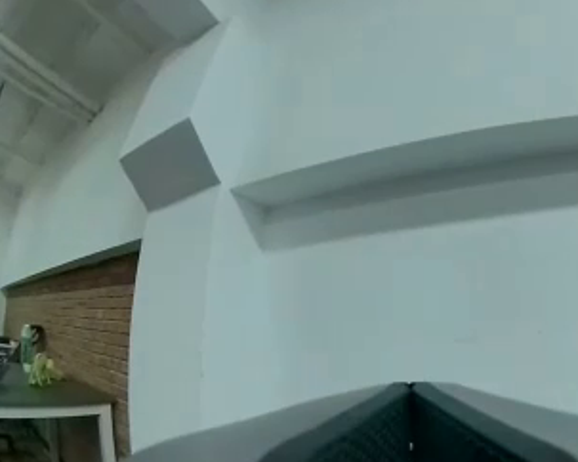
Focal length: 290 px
Is it more than 1600 mm from the camera to pixel column 283, row 121?
No

Quick one: depth of pixel column 151, row 214? I need it in mm. Roughly is fine.
1047 mm

Of the two, pixel column 197, row 88 and pixel column 569, row 319, which is closest to the camera?
Pixel column 569, row 319

How far would I have to move to get from pixel column 569, row 319 to pixel column 258, row 54 in a straight line? I need it in mm. Roughly is fine.
1286 mm

camera to pixel column 258, row 54 distance pls
I need it in mm. Roughly is fine.
1037 mm

How far does the camera sit from pixel column 441, row 268? I need it in mm. Roughly is fine.
595 mm

Could you estimate how far pixel column 508, row 420 is from the camera? I need it in mm. Roughly is fine.
53 mm

